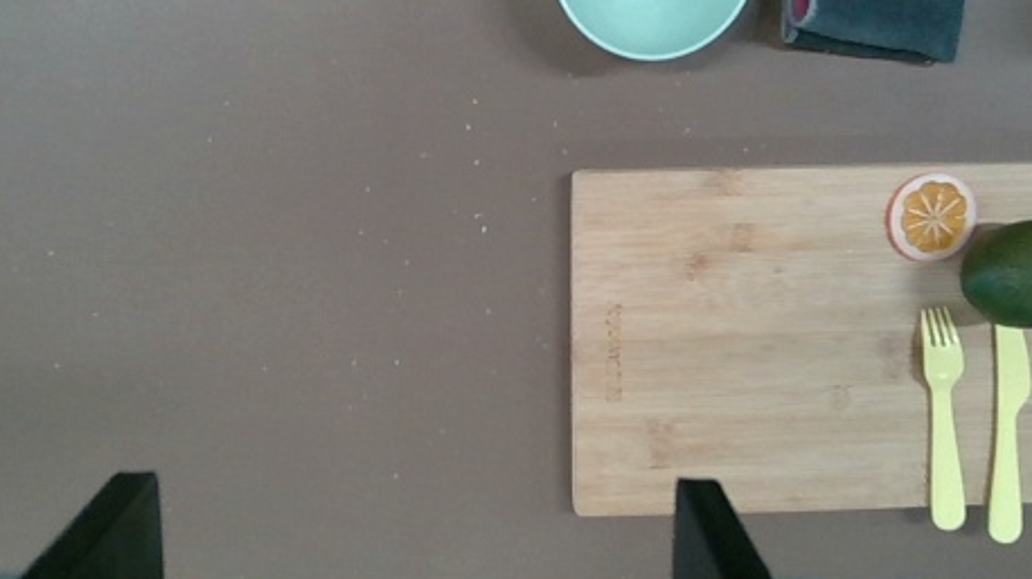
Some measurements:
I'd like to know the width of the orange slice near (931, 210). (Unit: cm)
Somewhere near 5.7 cm.
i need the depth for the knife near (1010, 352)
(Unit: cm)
The knife near (1010, 352) sits about 57.5 cm away.
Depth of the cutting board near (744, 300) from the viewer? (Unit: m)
0.572 m, roughly.
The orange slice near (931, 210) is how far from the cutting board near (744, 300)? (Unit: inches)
They're about 5.2 in apart.
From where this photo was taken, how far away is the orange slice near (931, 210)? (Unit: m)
About 0.560 m from the camera.
